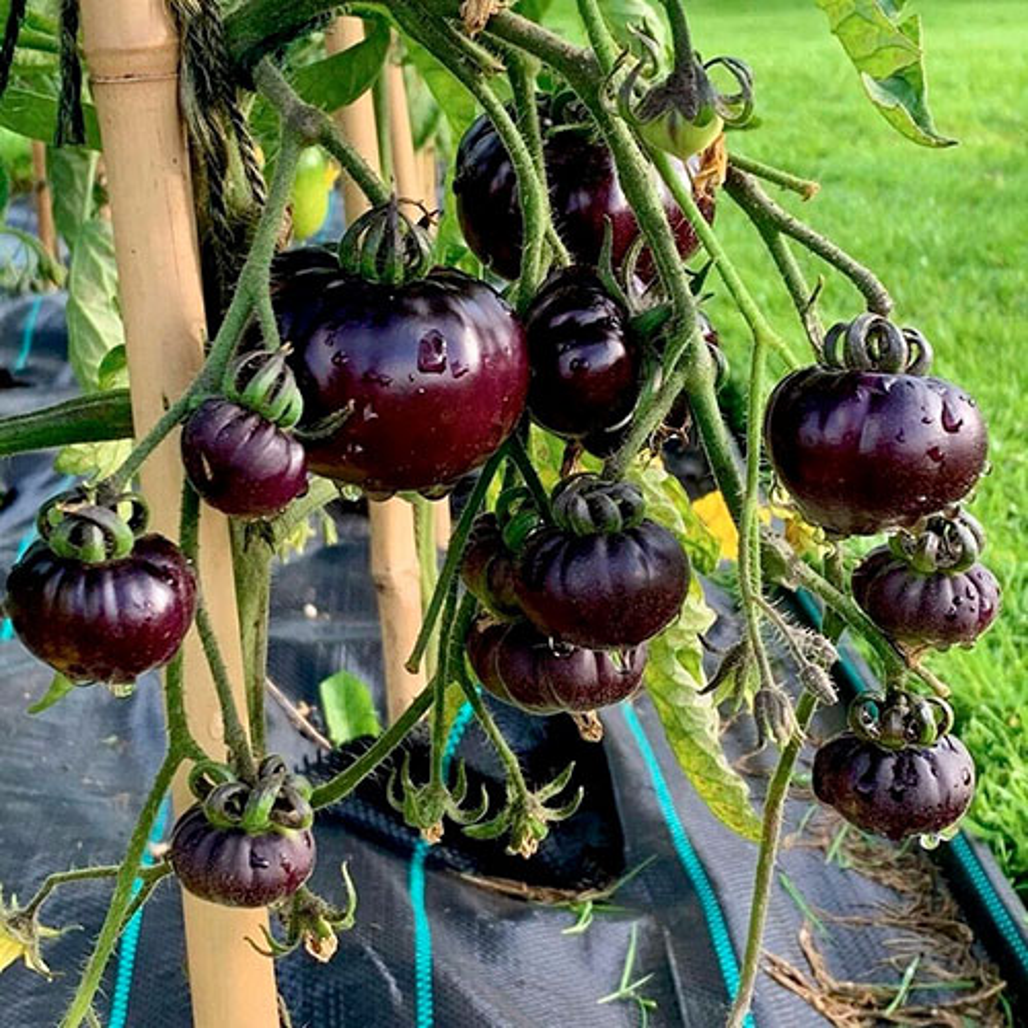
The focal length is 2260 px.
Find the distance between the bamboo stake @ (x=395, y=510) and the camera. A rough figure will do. 1007 millimetres
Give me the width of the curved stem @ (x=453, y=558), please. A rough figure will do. 3 millimetres
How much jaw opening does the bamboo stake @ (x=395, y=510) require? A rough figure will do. 17 millimetres
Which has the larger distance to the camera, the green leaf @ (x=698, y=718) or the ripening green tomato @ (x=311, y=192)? the ripening green tomato
